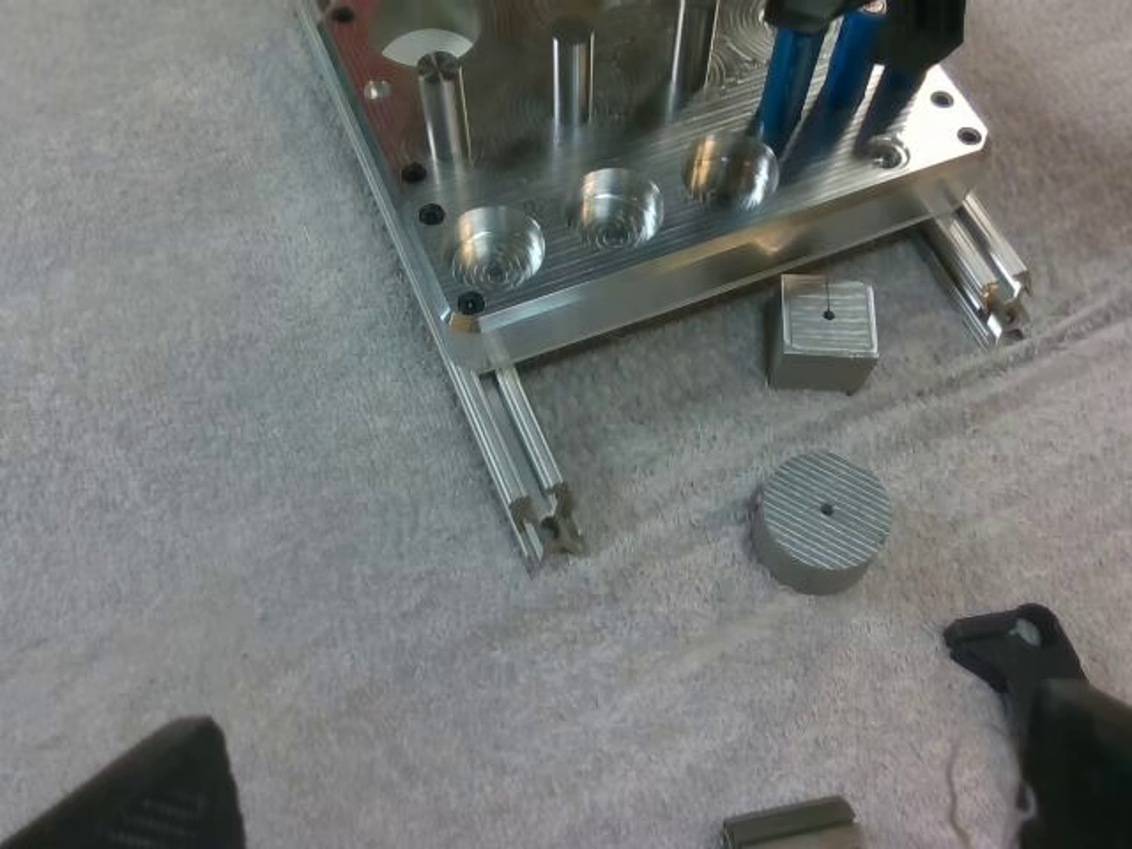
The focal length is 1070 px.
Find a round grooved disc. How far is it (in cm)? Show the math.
Location: (823, 517)
Edges: (789, 584), (849, 463)
Span in the image = sqrt((849 - 789)**2 + (584 - 463)**2) = 135 px
True span ~ 5.2 cm
Depth = focal length * true span / span in the image = 1070 * 5.2 / 135 = 41.2 cm
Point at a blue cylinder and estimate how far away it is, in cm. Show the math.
Location: (796, 48)
Edges: (767, 83), (808, 94)
Span in the image = sqrt((808 - 767)**2 + (94 - 83)**2) = 42 px
True span ~ 1.7 cm
Depth = focal length * true span / span in the image = 1070 * 1.7 / 42 = 43.3 cm
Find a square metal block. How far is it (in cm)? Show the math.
Location: (823, 319)
Edges: (821, 388), (827, 279)
Span in the image = sqrt((827 - 821)**2 + (388 - 279)**2) = 109 px
True span ~ 4.6 cm
Depth = focal length * true span / span in the image = 1070 * 4.6 / 109 = 45.2 cm
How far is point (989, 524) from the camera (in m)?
0.438
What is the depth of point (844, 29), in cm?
43.0
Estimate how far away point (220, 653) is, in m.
0.408
